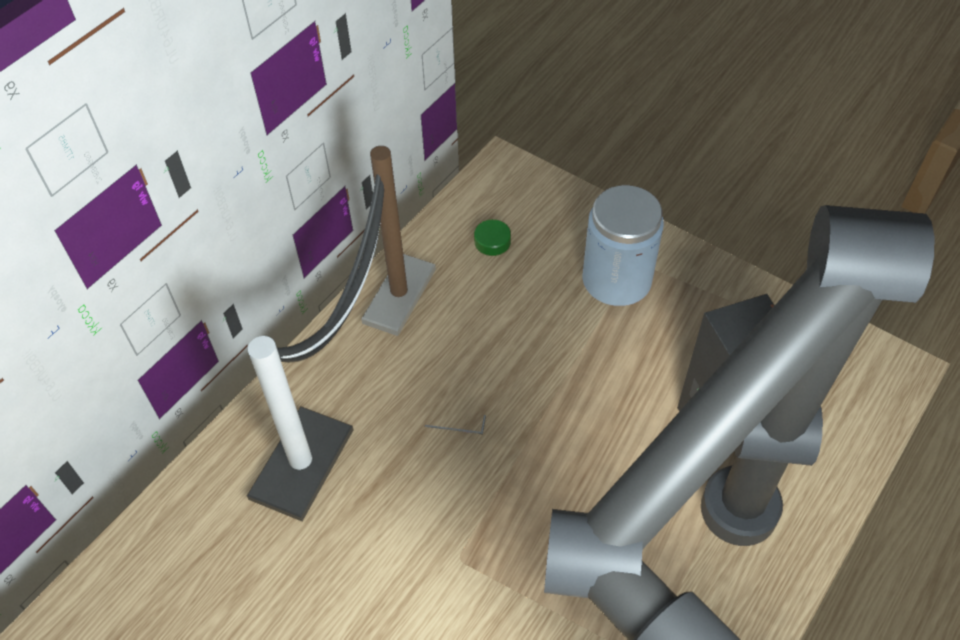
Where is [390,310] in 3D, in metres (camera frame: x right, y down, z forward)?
(-0.113, -0.012, 1.276)

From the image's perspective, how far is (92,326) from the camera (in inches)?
42.08

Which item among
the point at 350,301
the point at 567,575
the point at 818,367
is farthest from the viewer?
the point at 350,301

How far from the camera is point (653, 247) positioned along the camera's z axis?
121.0 centimetres

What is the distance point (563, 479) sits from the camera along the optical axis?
1153 mm

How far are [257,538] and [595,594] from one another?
49.1cm

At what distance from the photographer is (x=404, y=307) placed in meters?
1.278

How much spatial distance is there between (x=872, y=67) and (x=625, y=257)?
1.612m

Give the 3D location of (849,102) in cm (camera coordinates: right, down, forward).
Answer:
(88.7, -52.2, 242.6)

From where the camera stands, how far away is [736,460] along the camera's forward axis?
1033 mm

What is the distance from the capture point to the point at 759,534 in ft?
3.537

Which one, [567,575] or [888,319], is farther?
[888,319]

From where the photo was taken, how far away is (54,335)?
1.028 m

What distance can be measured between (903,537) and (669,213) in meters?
0.832

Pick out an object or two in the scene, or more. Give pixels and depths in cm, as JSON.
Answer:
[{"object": "cylinder", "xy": [492, 237], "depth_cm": 133.6}]

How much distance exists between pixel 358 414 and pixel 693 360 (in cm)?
39.8

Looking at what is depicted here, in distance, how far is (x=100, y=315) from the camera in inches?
42.16

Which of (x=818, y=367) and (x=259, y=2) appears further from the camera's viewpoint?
(x=259, y=2)
